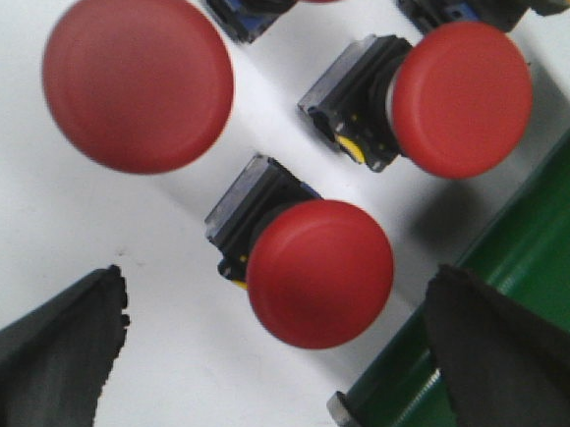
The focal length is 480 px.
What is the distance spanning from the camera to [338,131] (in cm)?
15.1

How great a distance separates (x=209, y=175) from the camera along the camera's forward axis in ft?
0.60

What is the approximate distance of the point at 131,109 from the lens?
0.323 ft

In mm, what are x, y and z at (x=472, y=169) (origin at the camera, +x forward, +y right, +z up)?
(125, 48, 11)

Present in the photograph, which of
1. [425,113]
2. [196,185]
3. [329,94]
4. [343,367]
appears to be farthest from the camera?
[343,367]

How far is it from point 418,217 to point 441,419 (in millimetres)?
89

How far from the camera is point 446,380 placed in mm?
105

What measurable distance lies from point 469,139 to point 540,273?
52 mm

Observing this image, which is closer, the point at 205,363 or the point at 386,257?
the point at 386,257

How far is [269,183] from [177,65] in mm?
62

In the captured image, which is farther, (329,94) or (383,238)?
(329,94)

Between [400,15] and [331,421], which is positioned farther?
[331,421]

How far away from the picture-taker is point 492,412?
86mm

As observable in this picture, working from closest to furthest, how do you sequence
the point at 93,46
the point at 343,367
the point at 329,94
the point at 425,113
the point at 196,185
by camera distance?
the point at 93,46
the point at 425,113
the point at 329,94
the point at 196,185
the point at 343,367

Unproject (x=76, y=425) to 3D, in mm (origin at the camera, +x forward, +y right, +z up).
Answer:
(90, -38, -38)

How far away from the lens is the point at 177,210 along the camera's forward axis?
18.2 cm

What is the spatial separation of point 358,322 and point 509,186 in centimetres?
13.2

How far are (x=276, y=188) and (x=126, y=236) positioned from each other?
64 millimetres

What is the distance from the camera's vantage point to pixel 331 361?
0.708 ft

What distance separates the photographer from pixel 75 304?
9.2 centimetres

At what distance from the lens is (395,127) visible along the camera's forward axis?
120mm

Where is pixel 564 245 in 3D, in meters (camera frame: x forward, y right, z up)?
(0.146, 0.083, -0.010)
